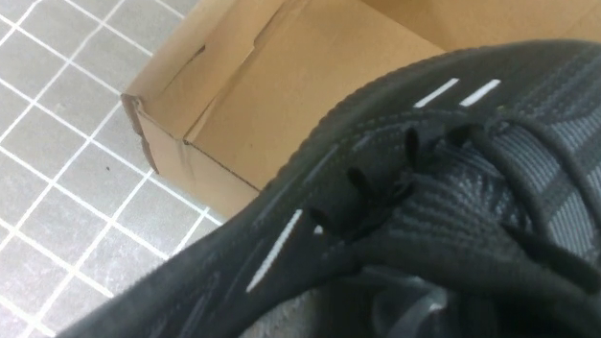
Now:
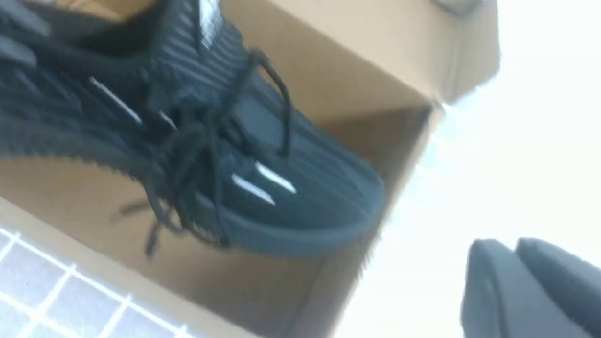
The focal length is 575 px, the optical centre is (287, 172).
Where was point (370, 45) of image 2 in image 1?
out of view
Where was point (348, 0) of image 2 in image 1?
out of view
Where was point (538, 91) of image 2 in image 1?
out of view
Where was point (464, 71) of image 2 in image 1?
out of view
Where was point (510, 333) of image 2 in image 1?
on the gripper
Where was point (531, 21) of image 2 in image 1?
out of view
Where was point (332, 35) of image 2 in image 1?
out of view
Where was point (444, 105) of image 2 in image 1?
out of view
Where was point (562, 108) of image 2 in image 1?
out of view
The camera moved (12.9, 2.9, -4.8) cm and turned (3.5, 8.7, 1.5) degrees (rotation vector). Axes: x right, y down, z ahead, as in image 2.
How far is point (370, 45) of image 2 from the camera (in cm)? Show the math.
Same point in image 1: out of view, so can't triangulate
Depth by eye ≈ 42.9 cm
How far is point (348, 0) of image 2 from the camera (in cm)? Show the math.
Same point in image 1: out of view, so can't triangulate
Depth by eye ≈ 47.3 cm
